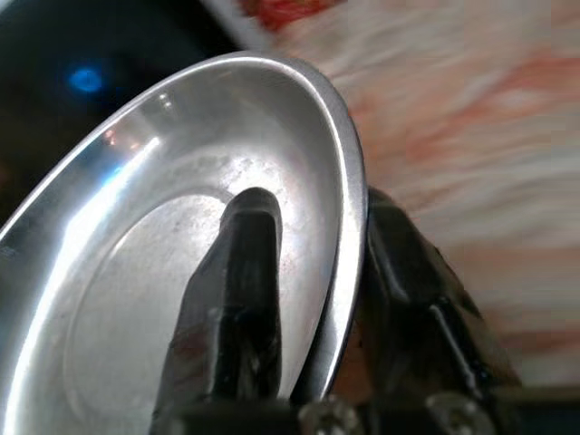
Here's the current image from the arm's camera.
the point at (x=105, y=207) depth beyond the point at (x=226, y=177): 0.03 metres.
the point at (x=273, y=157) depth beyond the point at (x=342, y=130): 0.05 metres.
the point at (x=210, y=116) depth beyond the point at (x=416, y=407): 0.10 metres.
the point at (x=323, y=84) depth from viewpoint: 0.11 metres.
